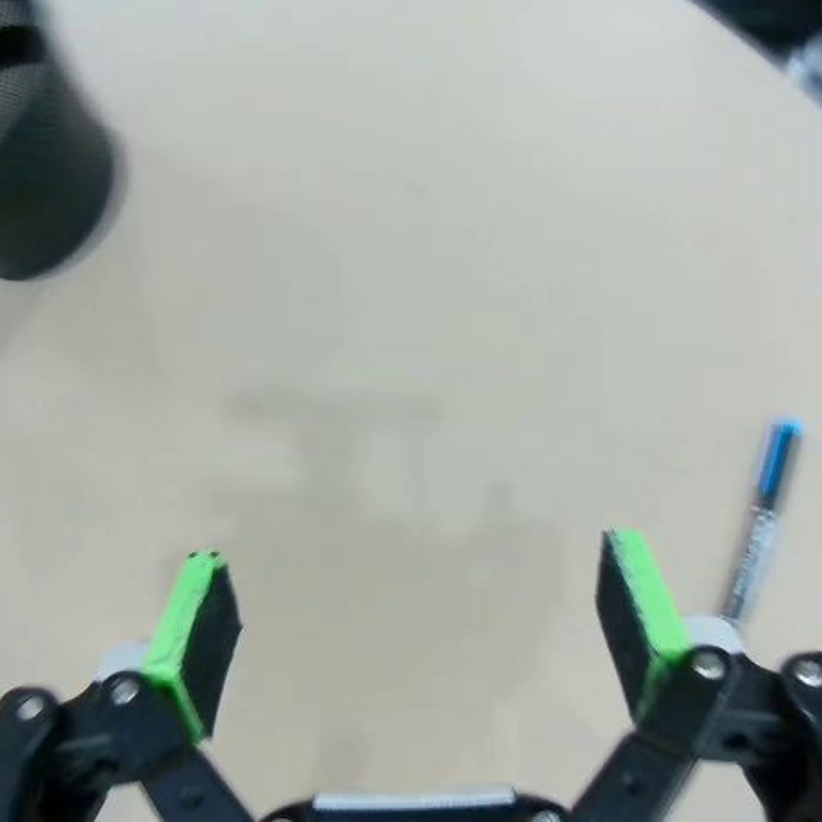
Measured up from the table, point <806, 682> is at 177 millimeters.
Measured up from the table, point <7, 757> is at 168 millimeters.
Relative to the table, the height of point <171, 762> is 166 millimeters.
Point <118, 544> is 0 millimeters above the table.
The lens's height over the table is 248 millimeters.
